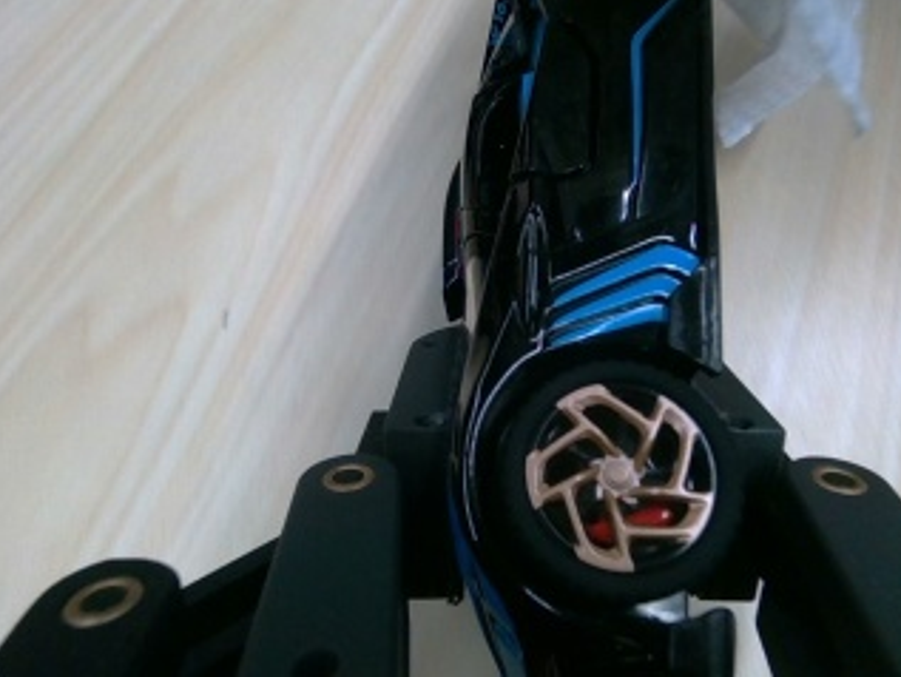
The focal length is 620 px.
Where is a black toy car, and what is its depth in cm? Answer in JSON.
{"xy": [595, 493], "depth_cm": 6.9}
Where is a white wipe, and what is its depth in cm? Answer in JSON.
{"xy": [817, 49], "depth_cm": 14.7}
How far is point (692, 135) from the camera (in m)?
0.080
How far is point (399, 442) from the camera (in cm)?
7.5
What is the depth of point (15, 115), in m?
0.166
